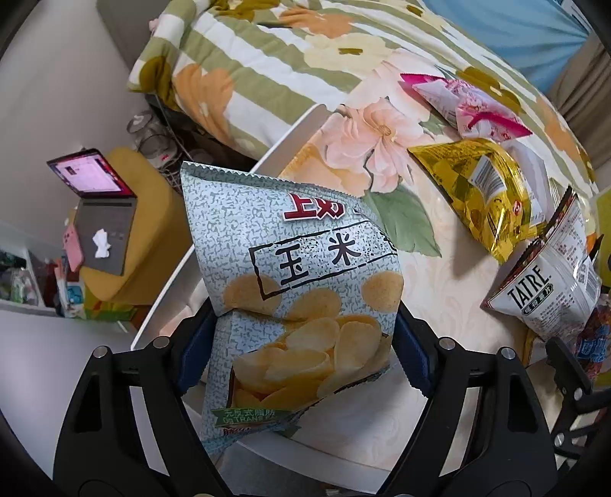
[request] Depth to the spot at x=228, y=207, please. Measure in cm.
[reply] 8.4
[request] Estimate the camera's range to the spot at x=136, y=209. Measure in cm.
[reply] 49.4
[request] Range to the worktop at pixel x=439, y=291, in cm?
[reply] 14.1
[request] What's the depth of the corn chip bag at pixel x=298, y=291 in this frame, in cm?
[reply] 8.3
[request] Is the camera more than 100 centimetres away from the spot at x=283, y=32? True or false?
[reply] false
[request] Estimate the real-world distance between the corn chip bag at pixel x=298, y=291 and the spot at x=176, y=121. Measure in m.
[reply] 1.018
